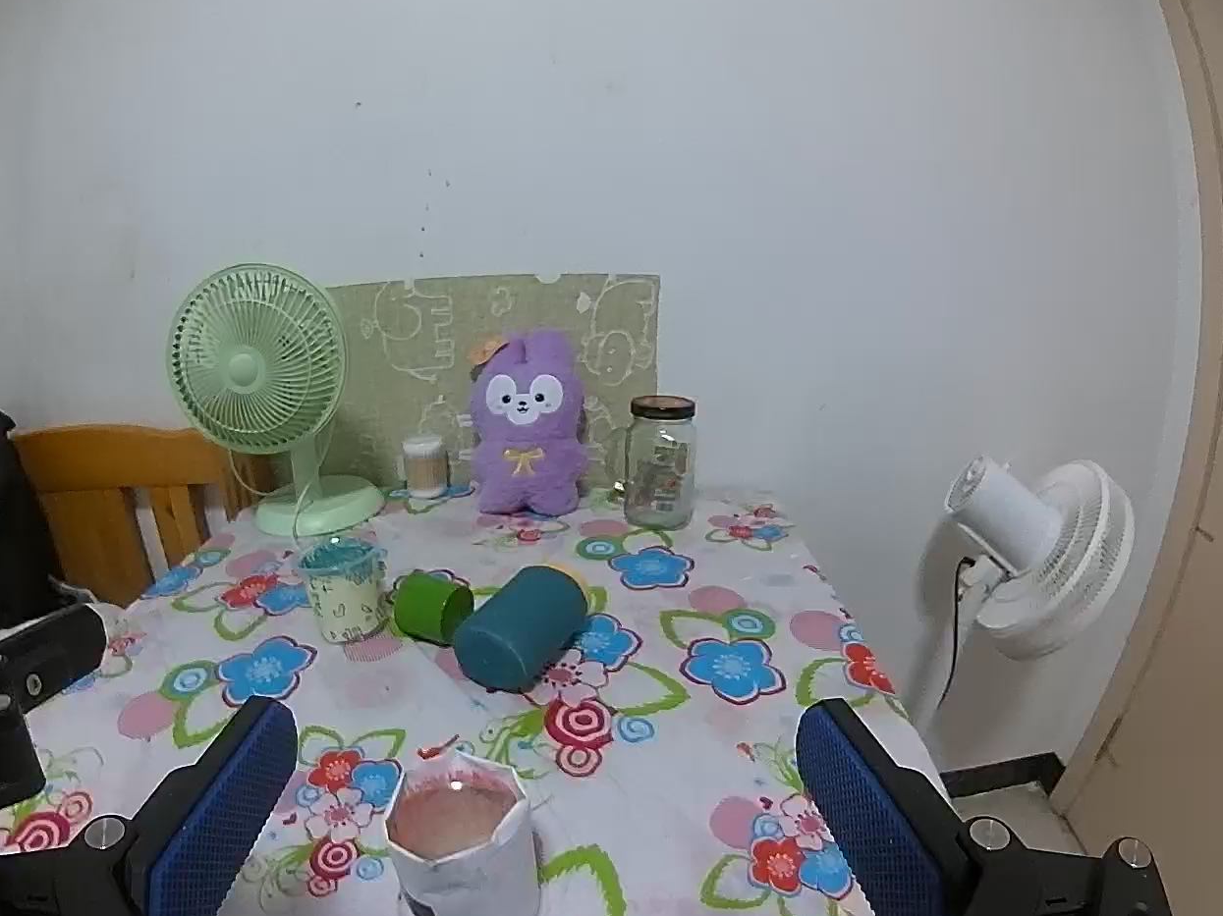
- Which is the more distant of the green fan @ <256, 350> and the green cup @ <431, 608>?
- The green fan.
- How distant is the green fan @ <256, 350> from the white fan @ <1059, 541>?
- Approx. 0.97 m.
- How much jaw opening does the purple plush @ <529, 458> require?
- Approx. 0.12 m.
